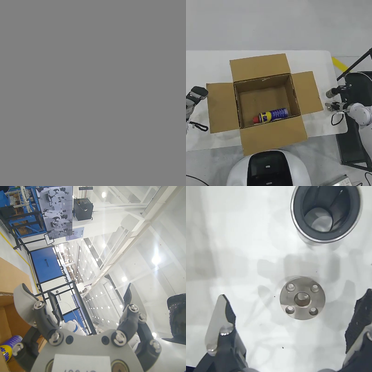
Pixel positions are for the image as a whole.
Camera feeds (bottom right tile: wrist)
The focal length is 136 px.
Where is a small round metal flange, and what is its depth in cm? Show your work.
Position in the image: (303, 301)
Edges: (279, 298), (325, 298)
Size in pixels = 325 − 279 = 46 px
True size ≈ 6.0 cm
Depth = focal length × true size ÷ size in pixels = 136 × 6.0 ÷ 46 = 17.7 cm
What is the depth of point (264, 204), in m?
0.161
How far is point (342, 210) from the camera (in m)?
0.114
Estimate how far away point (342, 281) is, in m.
0.177
